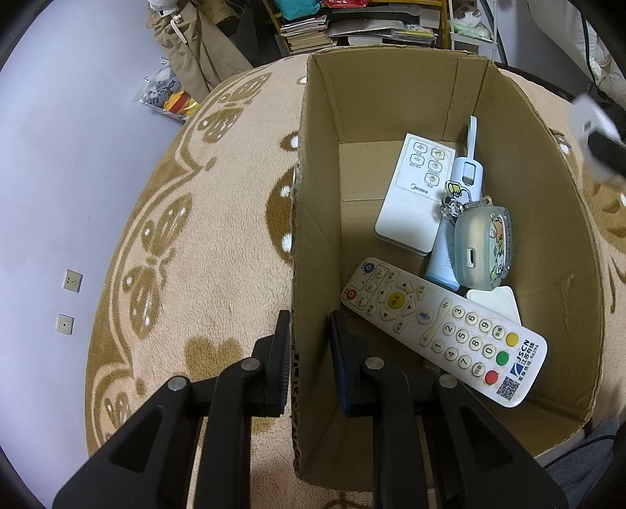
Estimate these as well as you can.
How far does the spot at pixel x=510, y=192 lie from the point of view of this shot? Close to 5.0 in.
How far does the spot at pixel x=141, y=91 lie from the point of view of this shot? Close to 27.0 in.
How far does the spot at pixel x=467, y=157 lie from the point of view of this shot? Close to 6.2 in.
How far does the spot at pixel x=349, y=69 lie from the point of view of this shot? Close to 5.5 in.
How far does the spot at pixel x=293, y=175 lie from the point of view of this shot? Close to 9.1 in.
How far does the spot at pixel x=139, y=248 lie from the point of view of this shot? Close to 11.4 in.
